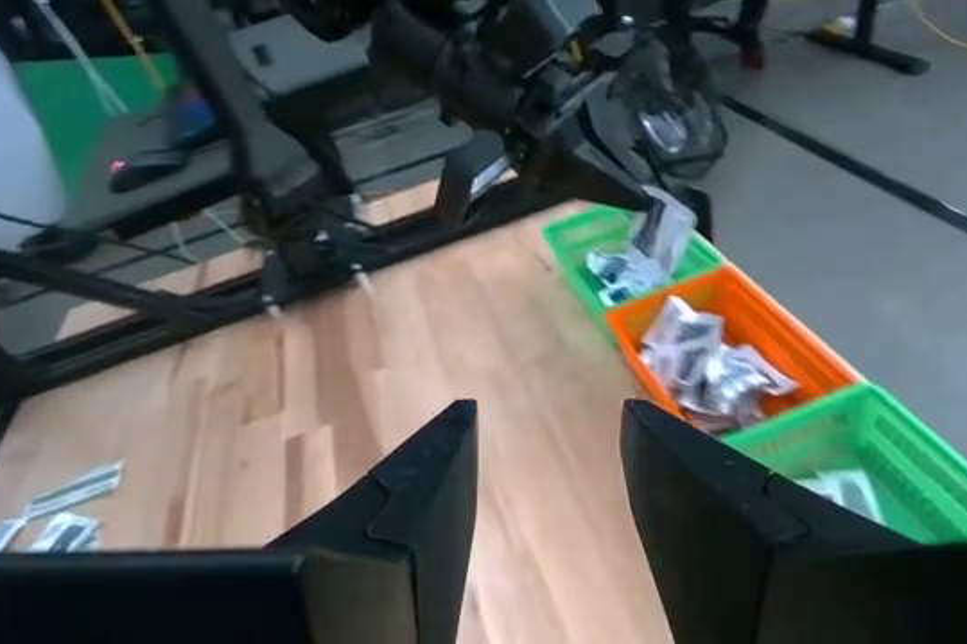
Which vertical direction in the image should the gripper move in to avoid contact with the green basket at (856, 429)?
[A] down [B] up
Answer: [B]
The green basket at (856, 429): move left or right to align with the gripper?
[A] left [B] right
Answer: [A]
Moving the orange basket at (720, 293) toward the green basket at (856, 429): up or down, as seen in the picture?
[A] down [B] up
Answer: [A]
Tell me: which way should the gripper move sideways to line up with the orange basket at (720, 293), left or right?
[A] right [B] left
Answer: [A]
